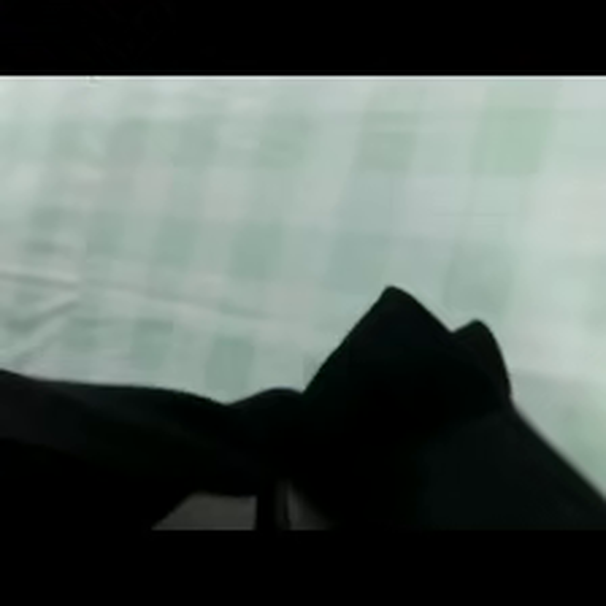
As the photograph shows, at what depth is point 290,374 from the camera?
40.3 centimetres

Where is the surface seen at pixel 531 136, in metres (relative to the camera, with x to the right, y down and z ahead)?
(0.147, -0.110, 0.341)

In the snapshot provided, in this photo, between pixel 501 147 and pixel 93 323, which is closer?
pixel 501 147

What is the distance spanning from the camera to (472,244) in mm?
351

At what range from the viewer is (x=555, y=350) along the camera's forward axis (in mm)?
322

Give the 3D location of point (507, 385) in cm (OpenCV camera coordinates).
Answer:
(13.0, 2.6, 33.2)

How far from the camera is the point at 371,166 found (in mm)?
388

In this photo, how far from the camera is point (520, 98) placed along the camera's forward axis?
34.7cm

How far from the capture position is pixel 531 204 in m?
0.337

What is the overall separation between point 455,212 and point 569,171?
6.0 centimetres

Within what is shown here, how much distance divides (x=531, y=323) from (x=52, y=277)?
15.27 inches

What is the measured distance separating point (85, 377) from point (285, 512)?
371 mm

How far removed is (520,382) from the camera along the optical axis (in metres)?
0.329

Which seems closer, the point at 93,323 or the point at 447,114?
the point at 447,114

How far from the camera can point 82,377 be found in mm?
508

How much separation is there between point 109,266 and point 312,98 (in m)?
0.206

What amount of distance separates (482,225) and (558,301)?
5.9cm

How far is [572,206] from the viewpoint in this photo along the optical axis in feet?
1.071

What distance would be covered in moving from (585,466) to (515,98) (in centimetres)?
20.3

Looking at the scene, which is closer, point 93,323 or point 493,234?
point 493,234

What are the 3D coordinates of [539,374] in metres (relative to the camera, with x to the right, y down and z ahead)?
(0.145, 0.020, 0.325)
